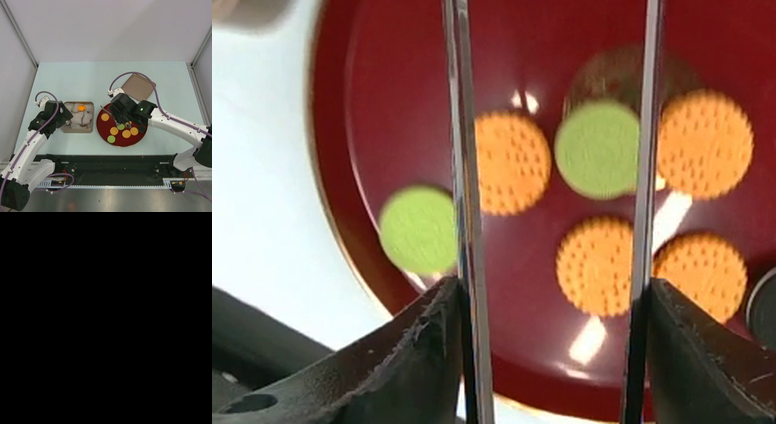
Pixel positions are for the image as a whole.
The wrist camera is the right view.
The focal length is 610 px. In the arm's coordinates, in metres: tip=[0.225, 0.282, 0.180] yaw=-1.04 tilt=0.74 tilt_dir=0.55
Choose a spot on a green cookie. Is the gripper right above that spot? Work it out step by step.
Green cookie: at (599, 148)
Where the gripper would land: (563, 207)
Offset right in the picture ≈ 0.017 m
Offset up in the picture ≈ 0.029 m
Picture right, in the arm's axes = (cos(yaw), sin(yaw)) = (cos(-1.04), sin(-1.04)) = (0.506, -0.862)
Picture up, in the arm's axes = (-sin(yaw), cos(yaw)) = (0.862, 0.506)
Move = offset right × picture right + offset up × picture up = 0.017 × (0.506, -0.862) + 0.029 × (0.862, 0.506) = (0.034, 0.000) m
Goal = tip + move = (0.225, 0.282) + (0.034, 0.000) = (0.259, 0.282) m
Distance to move = √(0.034² + 0.000²) = 0.034 m
Lined up (within 0.02 m)? 0.034 ≥ 0.02, so no
